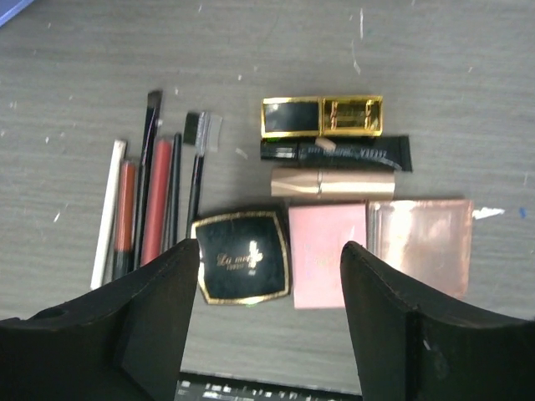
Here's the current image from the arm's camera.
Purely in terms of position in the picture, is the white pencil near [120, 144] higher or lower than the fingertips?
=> higher
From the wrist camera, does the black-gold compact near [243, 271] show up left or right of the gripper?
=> left
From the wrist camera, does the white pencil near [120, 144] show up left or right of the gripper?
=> left
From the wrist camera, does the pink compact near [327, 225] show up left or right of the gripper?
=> right
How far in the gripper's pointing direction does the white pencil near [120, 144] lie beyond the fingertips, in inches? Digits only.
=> 4.5
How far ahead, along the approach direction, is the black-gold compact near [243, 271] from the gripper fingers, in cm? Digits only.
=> 4.2
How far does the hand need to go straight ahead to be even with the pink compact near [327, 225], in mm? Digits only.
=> 65
